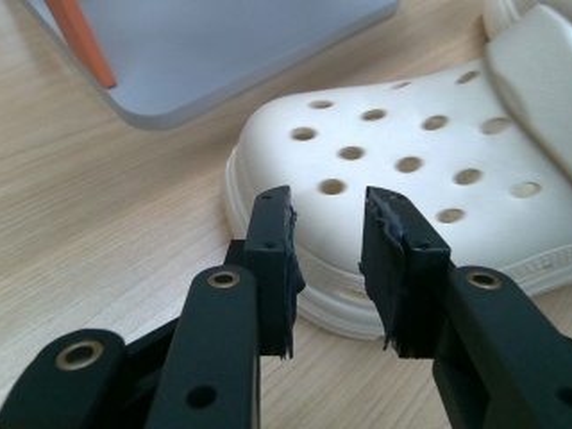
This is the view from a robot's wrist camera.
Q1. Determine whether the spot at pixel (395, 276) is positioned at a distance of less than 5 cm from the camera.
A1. No.

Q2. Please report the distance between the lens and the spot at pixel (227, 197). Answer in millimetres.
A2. 191 mm.

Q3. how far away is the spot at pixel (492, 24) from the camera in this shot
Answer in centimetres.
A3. 28.3 cm.

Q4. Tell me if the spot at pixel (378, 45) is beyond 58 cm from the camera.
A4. No.

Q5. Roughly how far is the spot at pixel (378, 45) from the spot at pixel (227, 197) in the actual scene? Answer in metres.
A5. 0.175 m.

